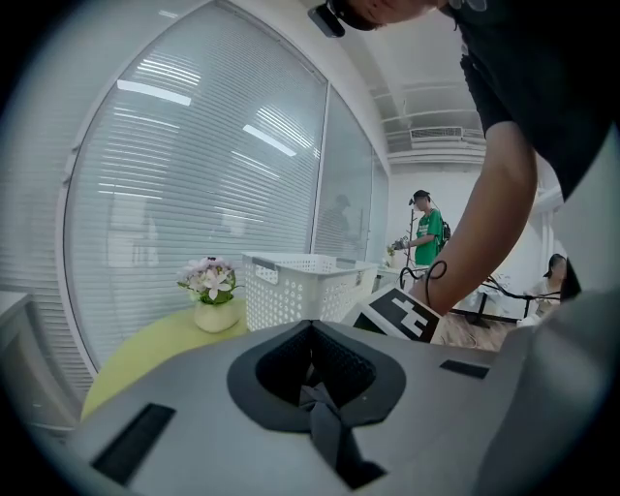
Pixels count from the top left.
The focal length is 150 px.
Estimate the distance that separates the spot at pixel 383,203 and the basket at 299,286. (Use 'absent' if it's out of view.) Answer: 2401 millimetres
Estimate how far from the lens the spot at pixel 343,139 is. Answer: 1079 millimetres
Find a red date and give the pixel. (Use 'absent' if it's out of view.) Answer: absent
